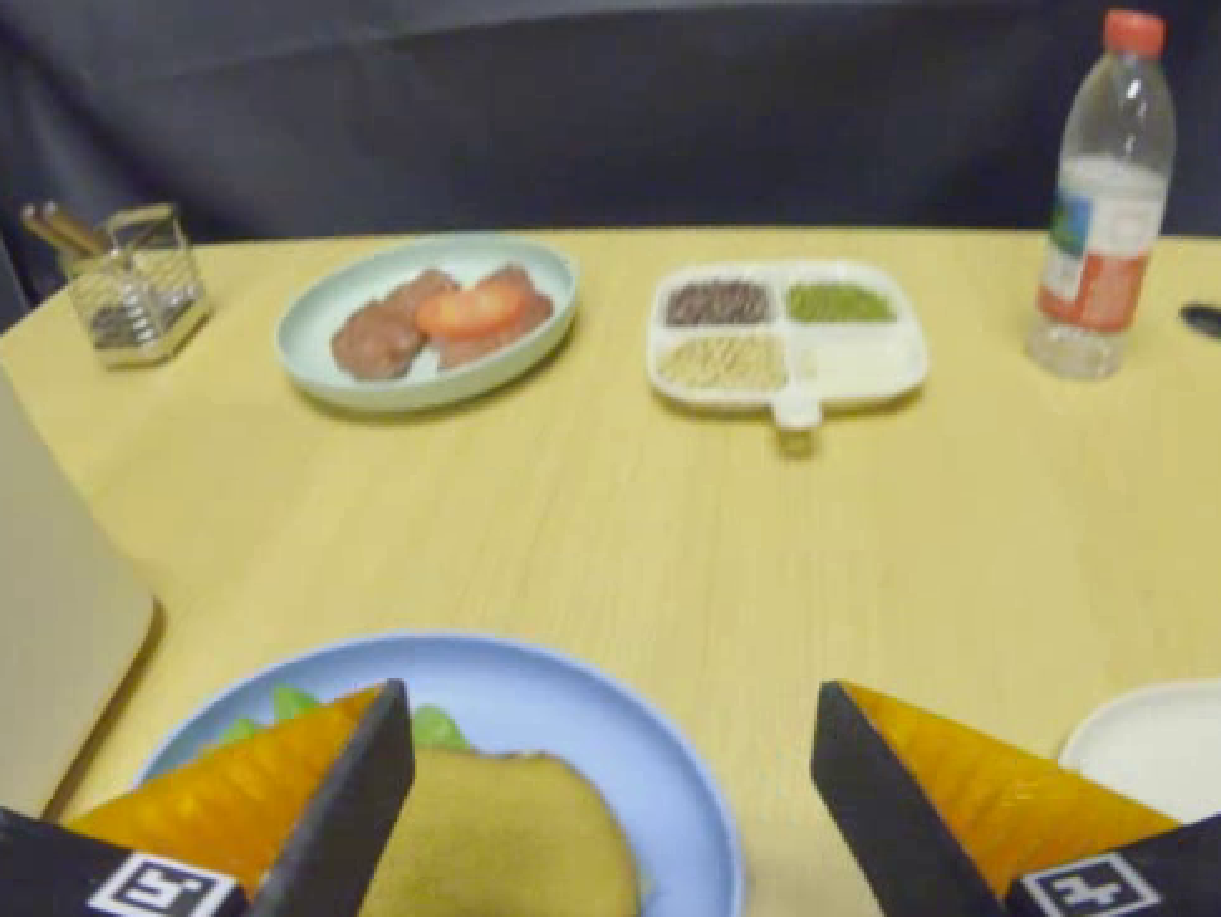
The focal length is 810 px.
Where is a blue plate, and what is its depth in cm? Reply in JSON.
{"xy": [531, 704], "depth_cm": 24.8}
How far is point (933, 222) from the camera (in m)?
0.739
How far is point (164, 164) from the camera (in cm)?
75.2
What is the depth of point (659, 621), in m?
0.303
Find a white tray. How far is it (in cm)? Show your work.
Location: (855, 365)
Opposite edges: (646, 345), (925, 345)
Span in pixels = 925 - 646 = 279 px
Actual span ≈ 16.3 cm
Distance = focal length * actual span / span in pixels = 810 * 16.3 / 279 = 47.3 cm
